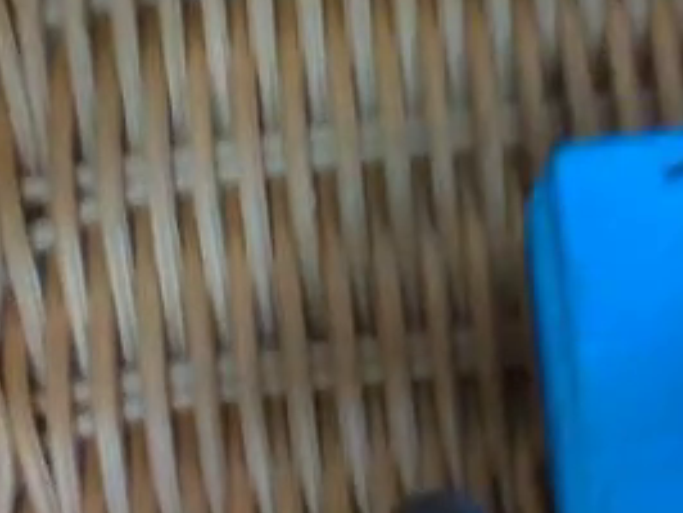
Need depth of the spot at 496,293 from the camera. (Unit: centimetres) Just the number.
17.8

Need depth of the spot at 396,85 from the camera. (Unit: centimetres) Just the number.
17.9

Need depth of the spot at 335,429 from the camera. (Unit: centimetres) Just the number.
17.8

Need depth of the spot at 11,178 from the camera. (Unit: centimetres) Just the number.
17.8

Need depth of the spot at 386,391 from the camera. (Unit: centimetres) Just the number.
17.8

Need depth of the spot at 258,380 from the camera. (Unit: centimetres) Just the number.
17.8

